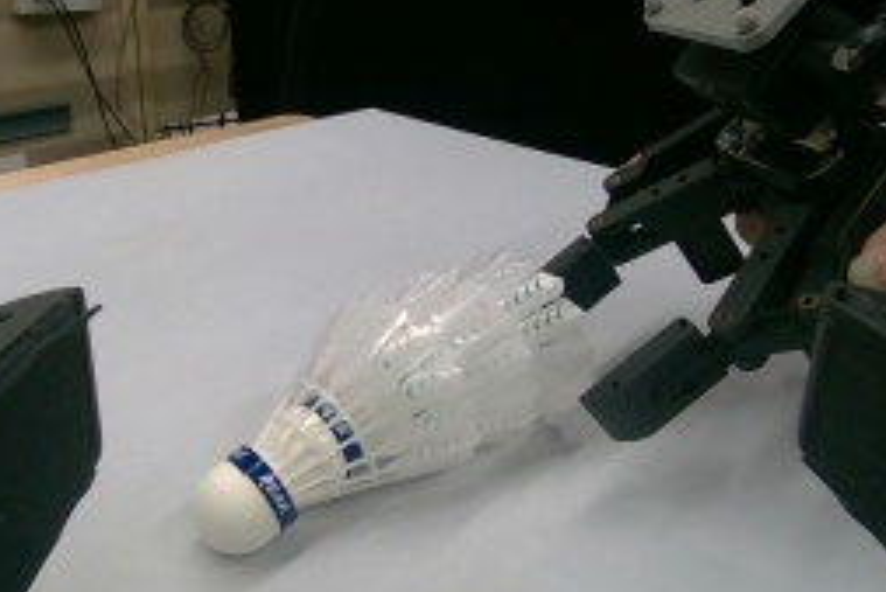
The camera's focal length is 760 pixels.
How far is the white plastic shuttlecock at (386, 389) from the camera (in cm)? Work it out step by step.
Physical span ≈ 12.3 cm
Opposite edges: (219, 462), (576, 307)
Span in pixels = √((576 − 219)² + (462 − 307)²) = 389 px
Depth = focal length × physical span / span in pixels = 760 × 12.3 / 389 = 24.0 cm
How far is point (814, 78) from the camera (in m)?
0.216
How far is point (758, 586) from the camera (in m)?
0.209
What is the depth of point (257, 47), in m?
1.539
